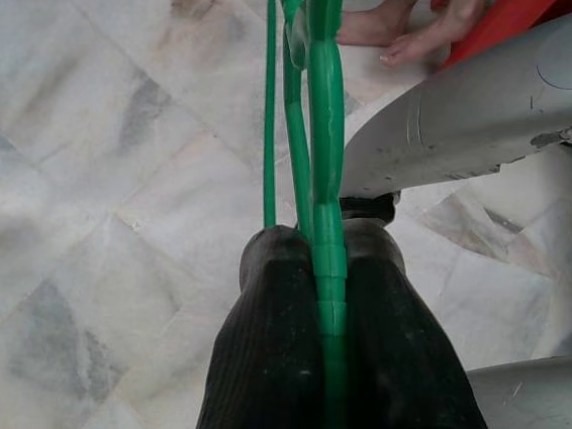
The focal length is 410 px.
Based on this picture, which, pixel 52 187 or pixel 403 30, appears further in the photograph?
pixel 403 30

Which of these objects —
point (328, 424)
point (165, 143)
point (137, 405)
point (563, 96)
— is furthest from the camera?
point (165, 143)

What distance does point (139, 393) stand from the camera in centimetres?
75.4

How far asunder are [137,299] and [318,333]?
2.649 feet

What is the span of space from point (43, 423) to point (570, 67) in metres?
0.90

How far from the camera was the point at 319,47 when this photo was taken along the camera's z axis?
68 mm

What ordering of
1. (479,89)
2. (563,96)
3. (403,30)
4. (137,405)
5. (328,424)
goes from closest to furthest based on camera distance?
(328,424), (563,96), (479,89), (137,405), (403,30)

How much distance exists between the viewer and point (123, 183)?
2.826 feet

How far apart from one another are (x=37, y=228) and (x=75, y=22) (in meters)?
0.50

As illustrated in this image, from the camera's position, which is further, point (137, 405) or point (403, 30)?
point (403, 30)

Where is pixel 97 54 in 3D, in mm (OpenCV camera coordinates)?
(-435, -371, 940)

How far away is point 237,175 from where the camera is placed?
88.9 cm

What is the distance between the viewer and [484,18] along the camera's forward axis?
2.972 ft

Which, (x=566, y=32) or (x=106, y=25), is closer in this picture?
(x=566, y=32)

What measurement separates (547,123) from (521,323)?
32.01 inches

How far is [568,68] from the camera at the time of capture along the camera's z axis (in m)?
0.23

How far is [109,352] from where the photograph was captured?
0.77 meters

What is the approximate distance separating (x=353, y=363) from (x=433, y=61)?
3.816 feet

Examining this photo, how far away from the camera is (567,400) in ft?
0.67

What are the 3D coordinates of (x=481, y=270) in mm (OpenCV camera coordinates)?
(449, 128, 932)

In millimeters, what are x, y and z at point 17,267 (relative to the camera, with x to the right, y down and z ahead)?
(-525, 105, 794)

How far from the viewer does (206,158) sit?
89.3 centimetres

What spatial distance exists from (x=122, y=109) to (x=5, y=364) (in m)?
0.56
